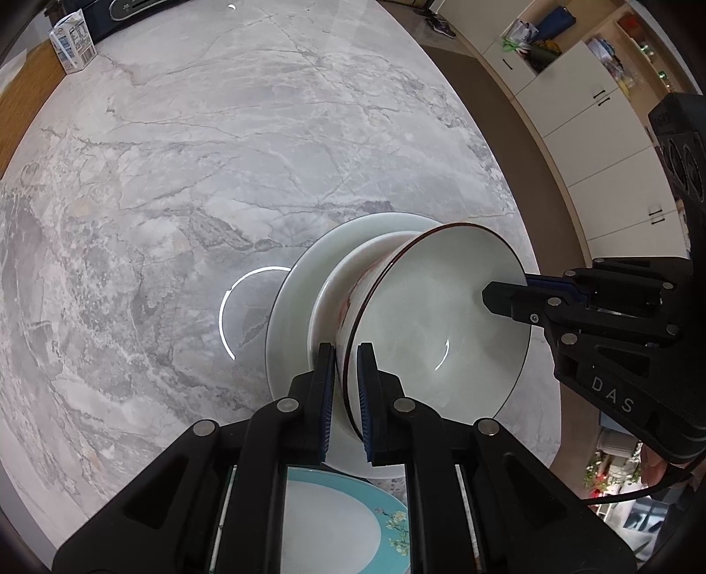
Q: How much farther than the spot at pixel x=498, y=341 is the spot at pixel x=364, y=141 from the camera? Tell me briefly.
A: Looks like 58 mm.
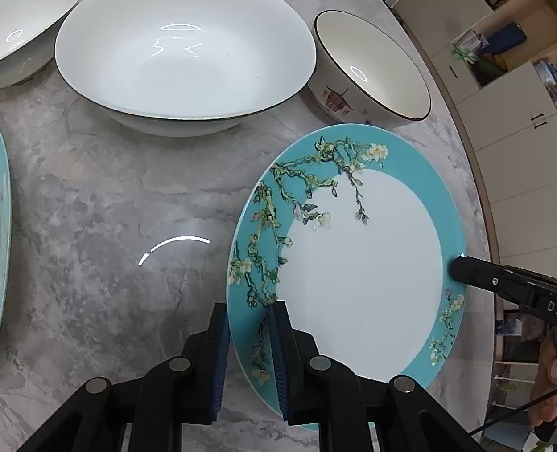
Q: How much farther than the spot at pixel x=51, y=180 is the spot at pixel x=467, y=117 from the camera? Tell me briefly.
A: Looks like 1802 mm.
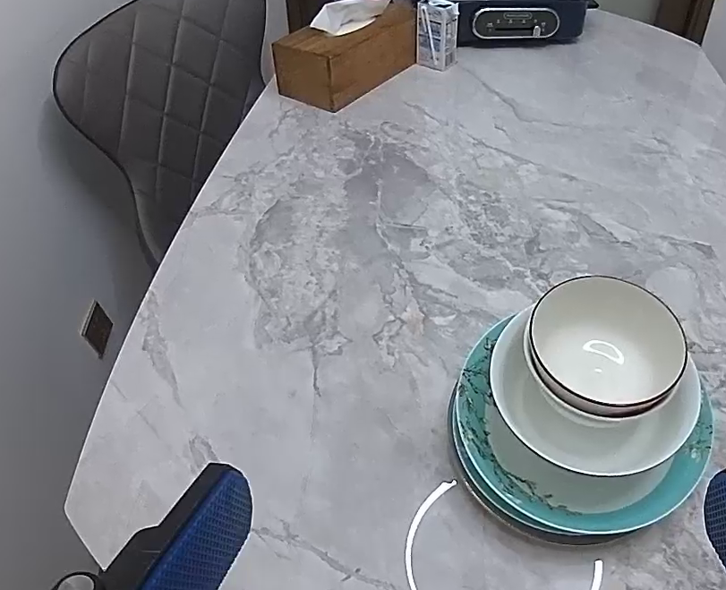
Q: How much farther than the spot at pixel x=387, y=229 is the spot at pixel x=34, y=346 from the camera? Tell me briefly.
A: Looks like 337 mm.
